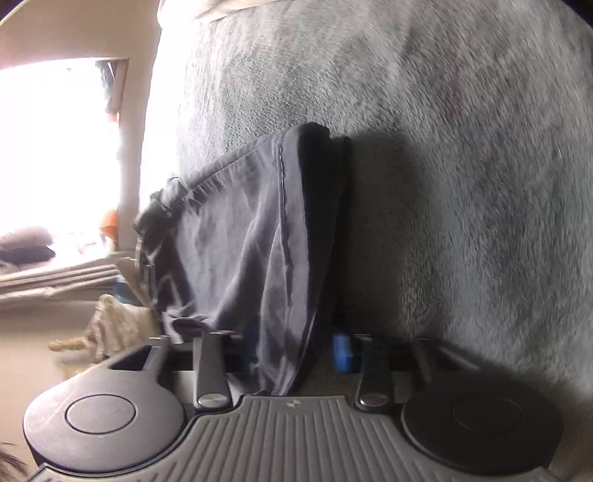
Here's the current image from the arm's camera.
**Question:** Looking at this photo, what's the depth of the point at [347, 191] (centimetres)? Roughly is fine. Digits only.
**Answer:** 10

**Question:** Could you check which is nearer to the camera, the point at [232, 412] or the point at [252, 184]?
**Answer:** point at [232, 412]

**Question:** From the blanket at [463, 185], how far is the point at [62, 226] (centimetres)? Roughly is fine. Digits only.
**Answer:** 267

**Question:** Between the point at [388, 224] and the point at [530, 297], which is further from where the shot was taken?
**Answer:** point at [388, 224]

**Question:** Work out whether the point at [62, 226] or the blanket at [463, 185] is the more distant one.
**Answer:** point at [62, 226]

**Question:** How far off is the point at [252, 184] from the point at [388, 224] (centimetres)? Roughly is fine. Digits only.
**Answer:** 9

